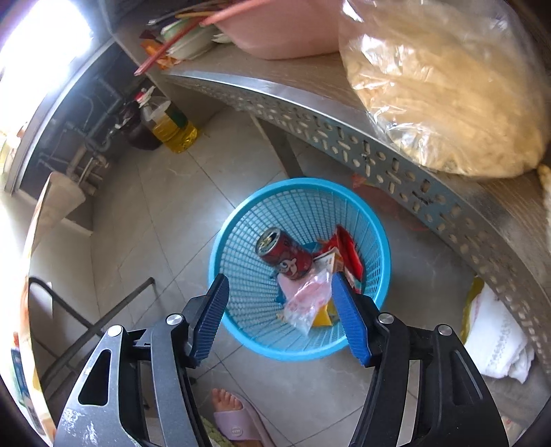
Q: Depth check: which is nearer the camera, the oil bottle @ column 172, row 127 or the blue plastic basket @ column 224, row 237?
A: blue plastic basket
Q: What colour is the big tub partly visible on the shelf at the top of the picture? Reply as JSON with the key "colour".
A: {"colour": "pink"}
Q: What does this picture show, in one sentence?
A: A gripper's two black jaws reach toward a round plastic basket holding a can and crumpled wrappers on a tiled floor, beside a metal shelf.
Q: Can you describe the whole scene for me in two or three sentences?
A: The view looks down at a grey tiled floor, where a round basket holds a can and some wrappers, with two black gripper jaws in front of it. On the right is a perforated metal shelf carrying a large clear bag of something pale yellow, with a tub further along. A bottle of yellow liquid stands on the floor at the back, and part of a person's foot shows at the bottom.
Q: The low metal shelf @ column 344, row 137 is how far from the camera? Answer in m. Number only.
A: 0.155
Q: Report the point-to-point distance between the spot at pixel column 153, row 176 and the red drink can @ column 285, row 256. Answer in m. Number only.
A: 0.865
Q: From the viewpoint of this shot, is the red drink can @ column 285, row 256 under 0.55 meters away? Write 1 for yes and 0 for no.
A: 1
